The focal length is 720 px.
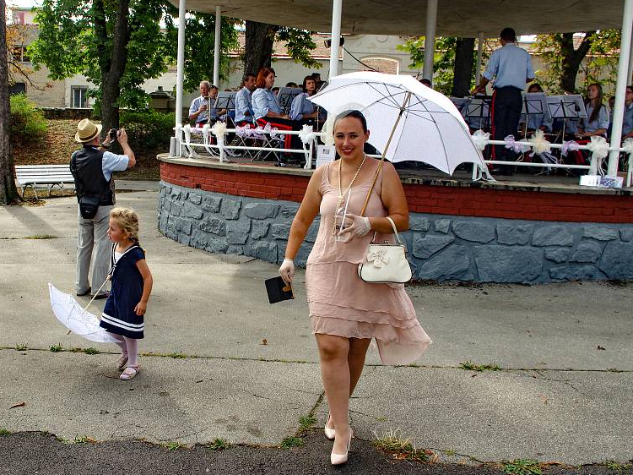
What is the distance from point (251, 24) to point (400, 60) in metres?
25.4

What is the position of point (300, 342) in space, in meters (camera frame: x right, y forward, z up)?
(-0.13, 5.94, -0.87)

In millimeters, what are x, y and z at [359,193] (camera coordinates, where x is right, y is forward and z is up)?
(231, 3827, 235)

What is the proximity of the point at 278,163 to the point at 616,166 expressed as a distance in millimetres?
4222

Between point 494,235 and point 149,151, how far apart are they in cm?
1973

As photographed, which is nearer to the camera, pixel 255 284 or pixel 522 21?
pixel 255 284

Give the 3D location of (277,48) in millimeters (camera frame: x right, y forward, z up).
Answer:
(-2381, 43815, 11448)

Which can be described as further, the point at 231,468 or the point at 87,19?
the point at 87,19

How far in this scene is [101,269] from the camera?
7.16m

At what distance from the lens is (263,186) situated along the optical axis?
29.1 ft

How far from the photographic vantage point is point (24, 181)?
50.4ft

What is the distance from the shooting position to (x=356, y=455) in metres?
3.89

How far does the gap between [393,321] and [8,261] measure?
6.39 meters

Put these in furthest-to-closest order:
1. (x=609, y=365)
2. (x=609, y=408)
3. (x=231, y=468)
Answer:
(x=609, y=365) > (x=609, y=408) > (x=231, y=468)

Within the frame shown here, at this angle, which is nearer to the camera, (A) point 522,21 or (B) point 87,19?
(A) point 522,21

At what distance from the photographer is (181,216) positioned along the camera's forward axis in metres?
10.1

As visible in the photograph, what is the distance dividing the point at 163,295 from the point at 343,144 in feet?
13.2

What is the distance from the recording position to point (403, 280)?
367 centimetres

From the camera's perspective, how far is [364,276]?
12.0ft

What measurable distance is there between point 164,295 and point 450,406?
3.65m

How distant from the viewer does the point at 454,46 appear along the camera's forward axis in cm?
2201

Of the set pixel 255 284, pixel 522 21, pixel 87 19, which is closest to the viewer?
pixel 255 284

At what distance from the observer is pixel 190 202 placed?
32.4 ft
